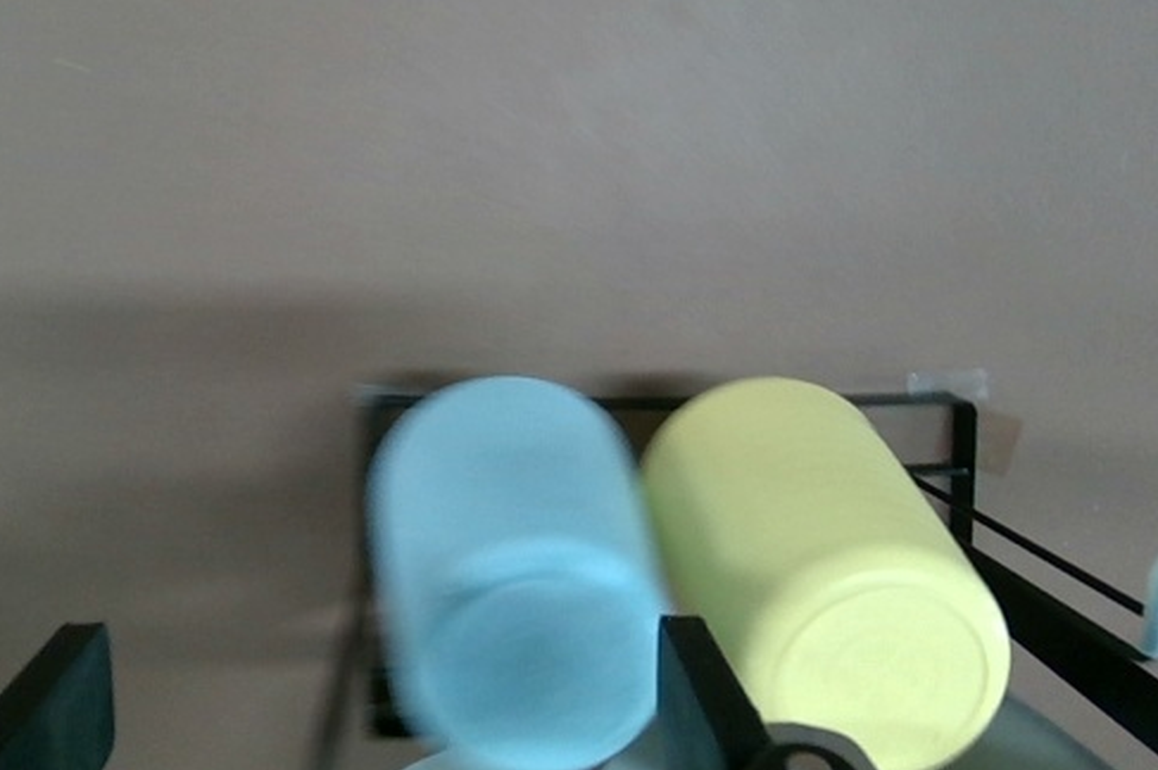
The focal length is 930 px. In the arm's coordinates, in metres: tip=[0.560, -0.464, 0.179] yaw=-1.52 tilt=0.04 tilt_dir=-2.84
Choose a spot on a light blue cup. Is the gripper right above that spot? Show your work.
Light blue cup: at (512, 590)
Going straight down, the gripper lands at: (402, 515)
Gap right in the image ≈ 0.024 m
Gap up in the image ≈ -0.004 m
Image right, in the arm's axes = (cos(yaw), sin(yaw)) = (cos(-1.52), sin(-1.52)) = (0.051, -0.999)
Image up, in the arm's axes = (-sin(yaw), cos(yaw)) = (0.999, 0.051)
Move = gap right × image right + gap up × image up = 0.024 × (0.051, -0.999) + (-0.004) × (0.999, 0.051) = (-0.003, -0.024) m
New position = tip + move = (0.560, -0.464) + (-0.003, -0.024) = (0.557, -0.488) m
Distance to move = √((-0.003)² + (-0.024)²) = 0.024 m
Lined up (within 0.02 m)? 0.024 ≥ 0.02, so no
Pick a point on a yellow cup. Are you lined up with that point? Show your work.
Yellow cup: at (833, 571)
Going straight down, the gripper lands at: (402, 515)
Gap right in the image ≈ 0.085 m
Gap up in the image ≈ 0.003 m
Image right, in the arm's axes = (cos(yaw), sin(yaw)) = (cos(-1.52), sin(-1.52)) = (0.051, -0.999)
Image up, in the arm's axes = (-sin(yaw), cos(yaw)) = (0.999, 0.051)
Move = gap right × image right + gap up × image up = 0.085 × (0.051, -0.999) + 0.003 × (0.999, 0.051) = (0.007, -0.085) m
New position = tip + move = (0.560, -0.464) + (0.007, -0.085) = (0.567, -0.549) m
Distance to move = √(0.007² + (-0.085)²) = 0.085 m
Lined up (within 0.02 m)? 0.085 ≥ 0.02, so no
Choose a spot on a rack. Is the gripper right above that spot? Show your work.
Rack: at (945, 412)
Going straight down, the gripper lands at: (402, 515)
Gap right in the image ≈ 0.204 m
Gap up in the image ≈ -0.014 m (measured in the arm's xy plane; from this camera angle, the point appears above the landing spot)
Image right, in the arm's axes = (cos(yaw), sin(yaw)) = (cos(-1.52), sin(-1.52)) = (0.051, -0.999)
Image up, in the arm's axes = (-sin(yaw), cos(yaw)) = (0.999, 0.051)
Move = gap right × image right + gap up × image up = 0.204 × (0.051, -0.999) + (-0.014) × (0.999, 0.051) = (-0.004, -0.205) m
New position = tip + move = (0.560, -0.464) + (-0.004, -0.205) = (0.556, -0.669) m
Distance to move = √((-0.004)² + (-0.205)²) = 0.205 m
Lined up (within 0.02 m)? 0.205 ≥ 0.02, so no
